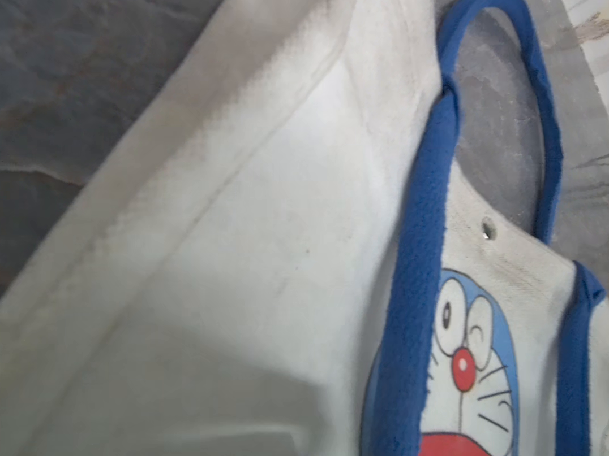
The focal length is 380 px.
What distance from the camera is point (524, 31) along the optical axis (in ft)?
0.825

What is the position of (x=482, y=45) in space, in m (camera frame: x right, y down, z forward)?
(0.112, -0.107, 0.224)

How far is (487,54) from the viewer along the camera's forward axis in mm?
228

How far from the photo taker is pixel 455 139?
14.0cm

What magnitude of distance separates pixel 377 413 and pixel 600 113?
57.8cm

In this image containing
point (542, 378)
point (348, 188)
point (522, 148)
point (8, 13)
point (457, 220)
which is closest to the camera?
point (8, 13)

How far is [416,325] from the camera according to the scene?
0.112 meters

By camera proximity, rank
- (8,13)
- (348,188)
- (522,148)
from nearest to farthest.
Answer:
(8,13), (348,188), (522,148)

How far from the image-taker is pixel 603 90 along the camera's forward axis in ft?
1.648

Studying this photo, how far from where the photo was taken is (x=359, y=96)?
113 millimetres

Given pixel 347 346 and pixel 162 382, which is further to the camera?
pixel 347 346

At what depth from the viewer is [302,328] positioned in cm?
10.2

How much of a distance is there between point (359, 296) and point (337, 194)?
0.030m

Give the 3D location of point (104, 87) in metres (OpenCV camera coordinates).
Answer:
(-0.043, -0.029, 0.085)

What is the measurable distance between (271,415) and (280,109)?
0.071m

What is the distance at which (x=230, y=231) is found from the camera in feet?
0.297

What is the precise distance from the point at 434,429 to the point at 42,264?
13.3 centimetres

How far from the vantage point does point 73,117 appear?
0.081 meters

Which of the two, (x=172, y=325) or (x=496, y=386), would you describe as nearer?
(x=172, y=325)

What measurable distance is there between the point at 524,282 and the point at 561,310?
0.044 m

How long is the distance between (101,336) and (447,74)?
14.8 cm

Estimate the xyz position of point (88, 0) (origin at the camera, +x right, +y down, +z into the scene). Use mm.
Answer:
(-46, -46, 84)
